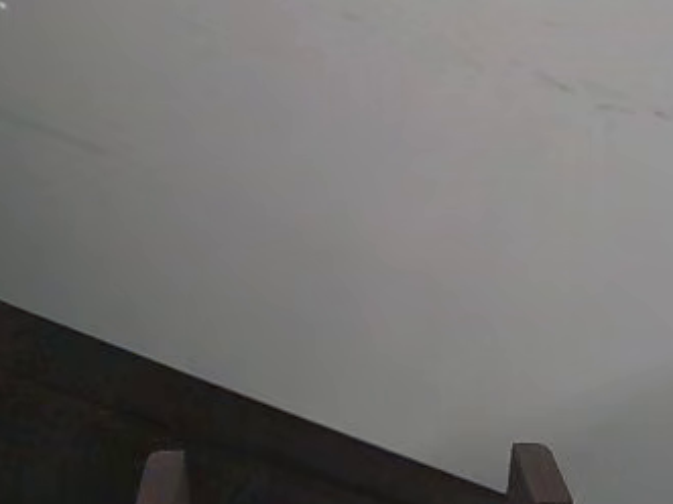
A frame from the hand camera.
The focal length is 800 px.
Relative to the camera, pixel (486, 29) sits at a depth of 23.0 in.
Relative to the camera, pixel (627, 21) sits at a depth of 22.5 in.
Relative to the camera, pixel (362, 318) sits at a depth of 27.7 in.
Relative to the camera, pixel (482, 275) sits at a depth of 26.5 in.
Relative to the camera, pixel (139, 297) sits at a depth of 28.2 in.
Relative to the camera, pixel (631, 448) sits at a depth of 28.8 in.
